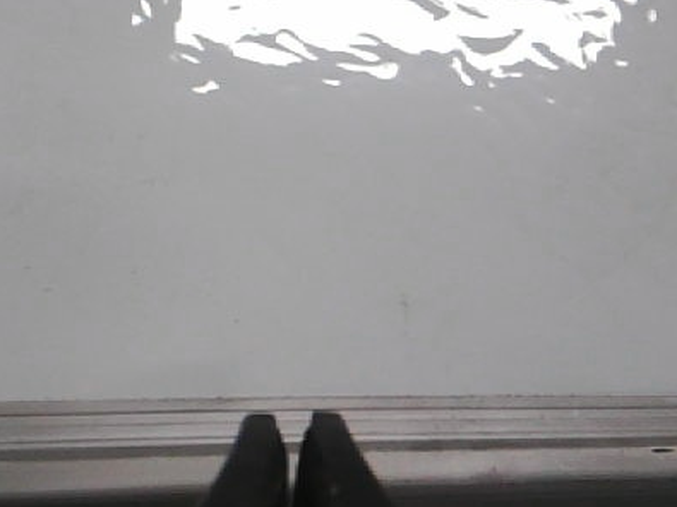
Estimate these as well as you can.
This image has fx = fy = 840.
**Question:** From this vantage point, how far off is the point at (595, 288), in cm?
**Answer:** 19.5

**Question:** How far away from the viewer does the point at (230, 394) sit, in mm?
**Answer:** 172

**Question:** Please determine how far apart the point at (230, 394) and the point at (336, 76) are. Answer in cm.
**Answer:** 7.3

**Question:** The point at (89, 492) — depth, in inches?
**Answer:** 6.1

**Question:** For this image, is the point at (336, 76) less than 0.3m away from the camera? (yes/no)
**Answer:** yes

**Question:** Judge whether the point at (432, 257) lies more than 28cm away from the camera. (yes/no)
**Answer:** no

